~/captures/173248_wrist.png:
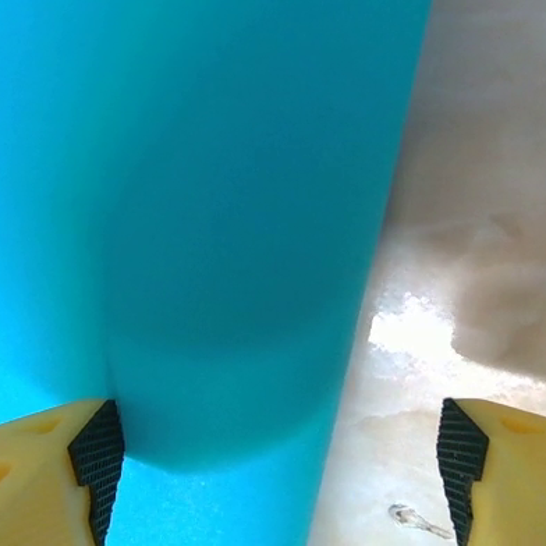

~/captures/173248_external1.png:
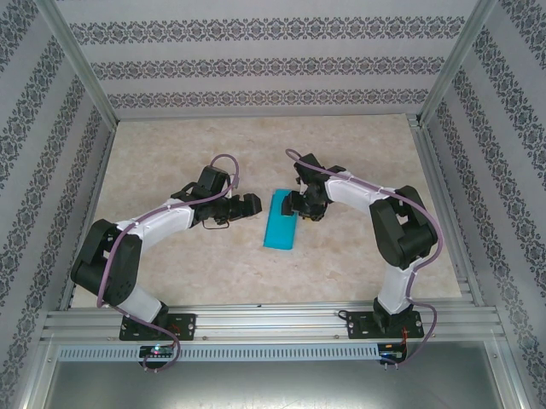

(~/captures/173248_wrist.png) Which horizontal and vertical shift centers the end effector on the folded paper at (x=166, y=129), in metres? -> left 0.018 m; up 0.047 m
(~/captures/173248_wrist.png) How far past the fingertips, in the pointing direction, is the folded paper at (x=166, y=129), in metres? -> about 0.017 m
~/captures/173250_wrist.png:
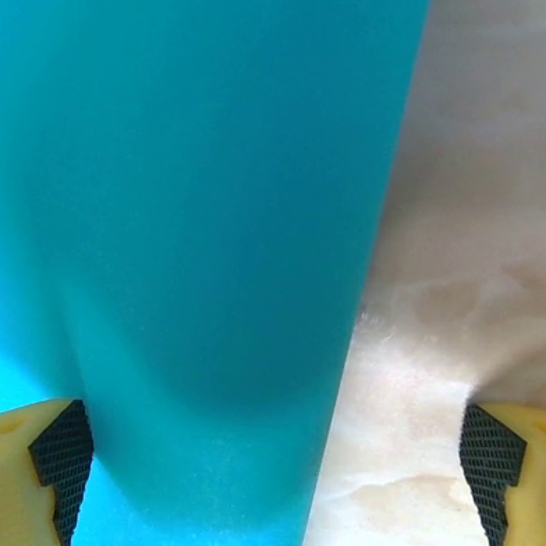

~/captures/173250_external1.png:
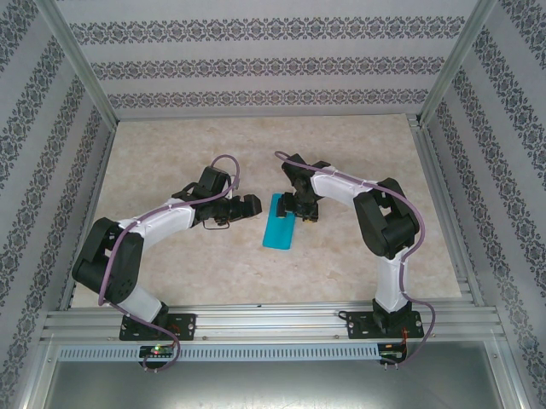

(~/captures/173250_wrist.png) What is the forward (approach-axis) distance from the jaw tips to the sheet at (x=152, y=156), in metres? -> about 0.007 m
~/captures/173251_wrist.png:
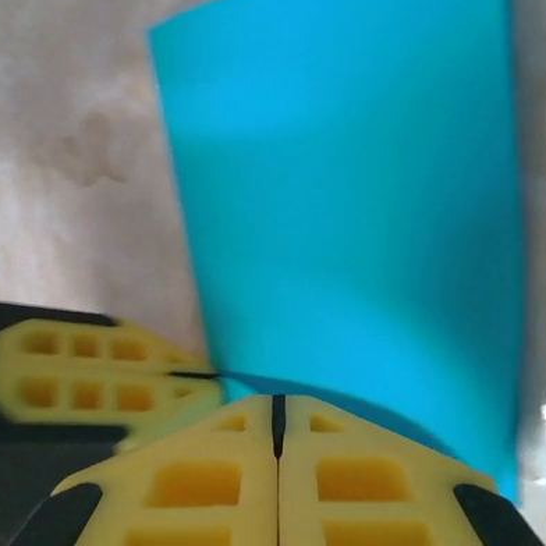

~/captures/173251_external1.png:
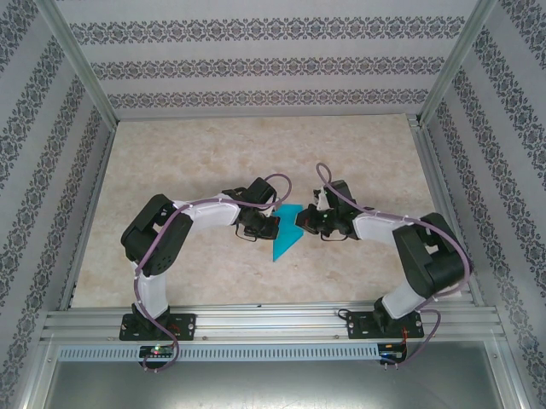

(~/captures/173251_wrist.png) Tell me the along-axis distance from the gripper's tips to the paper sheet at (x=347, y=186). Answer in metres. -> about 0.035 m
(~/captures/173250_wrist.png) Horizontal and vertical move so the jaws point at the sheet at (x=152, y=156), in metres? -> left 0.019 m; up 0.046 m
